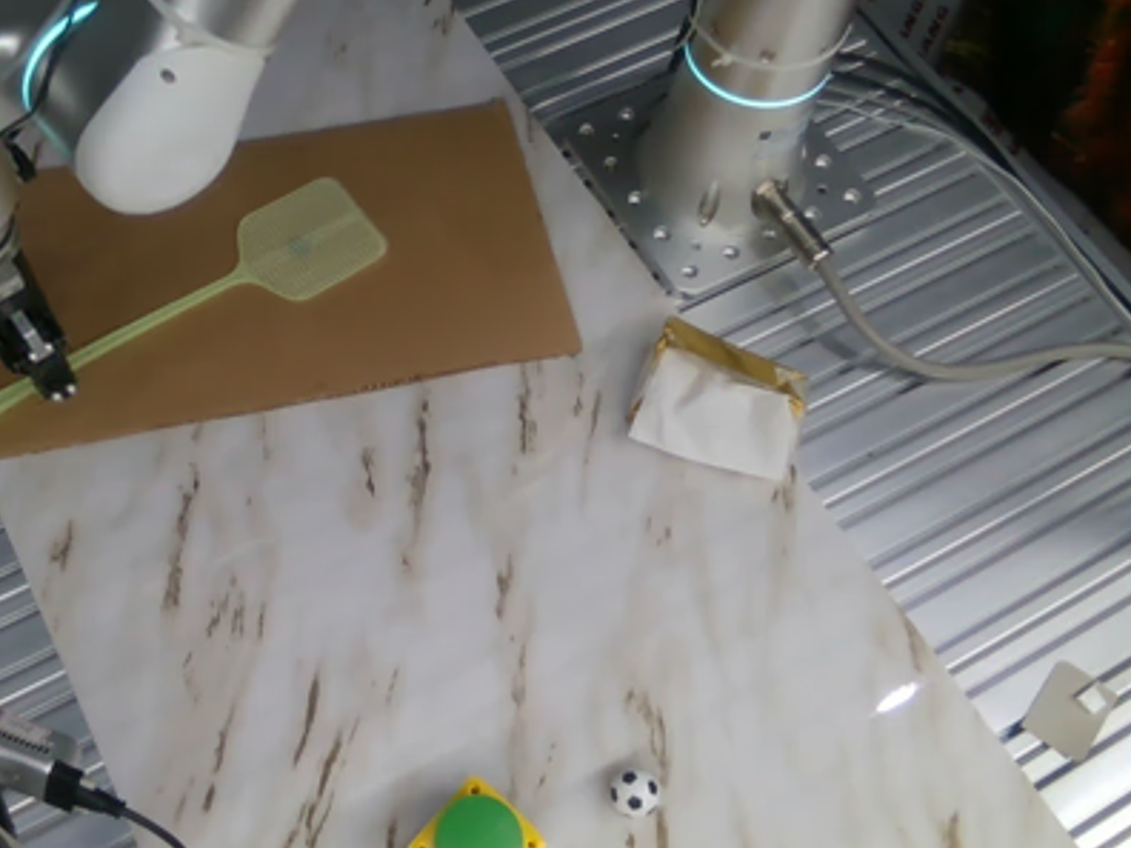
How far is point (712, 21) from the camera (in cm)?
104.6
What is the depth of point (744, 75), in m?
1.063
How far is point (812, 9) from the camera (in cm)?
99.5
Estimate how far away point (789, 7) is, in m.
0.992
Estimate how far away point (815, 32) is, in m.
1.020
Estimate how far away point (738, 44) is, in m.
1.040
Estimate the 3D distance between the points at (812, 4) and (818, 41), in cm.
4.9
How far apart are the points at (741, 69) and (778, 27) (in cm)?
5.5
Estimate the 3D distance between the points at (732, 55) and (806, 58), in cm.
5.8
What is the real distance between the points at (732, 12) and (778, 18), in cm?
3.7
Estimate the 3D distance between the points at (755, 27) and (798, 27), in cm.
3.2
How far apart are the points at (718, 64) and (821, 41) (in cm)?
8.1
